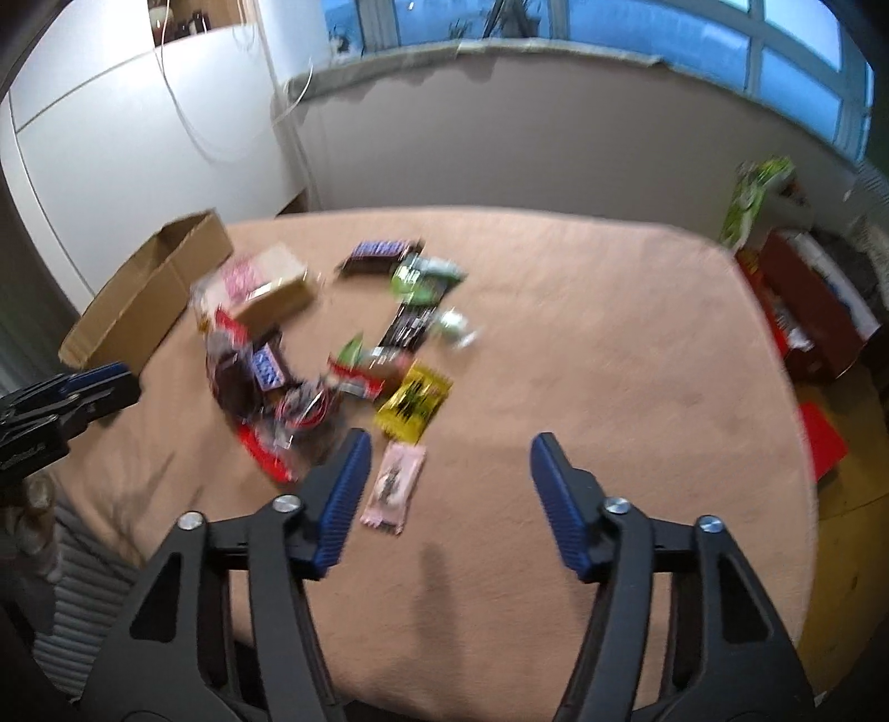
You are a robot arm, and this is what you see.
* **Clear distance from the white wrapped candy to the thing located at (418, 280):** 0.008 m
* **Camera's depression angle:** 52°
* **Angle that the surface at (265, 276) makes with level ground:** 9°
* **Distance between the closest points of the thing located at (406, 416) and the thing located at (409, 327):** 0.024 m
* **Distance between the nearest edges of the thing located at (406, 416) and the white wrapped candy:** 0.029 m
